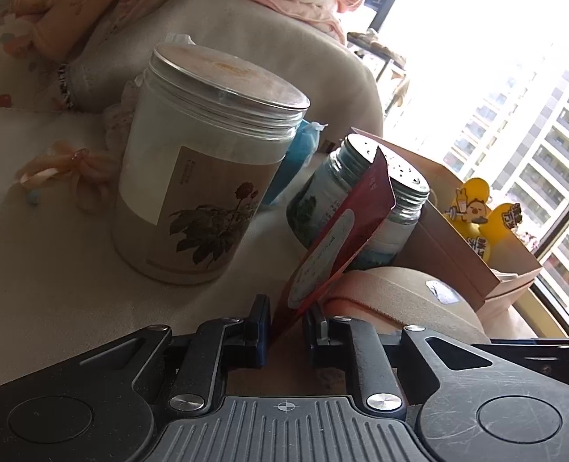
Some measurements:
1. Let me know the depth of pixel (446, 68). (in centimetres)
Pixel (446, 68) sits about 197.4 cm away.
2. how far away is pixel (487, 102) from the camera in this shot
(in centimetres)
Around 186.3 cm.
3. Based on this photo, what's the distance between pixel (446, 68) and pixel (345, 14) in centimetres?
About 202.4 cm apart.
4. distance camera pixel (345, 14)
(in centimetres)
44.6 cm.
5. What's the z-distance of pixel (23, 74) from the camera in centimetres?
24.6 cm or so.
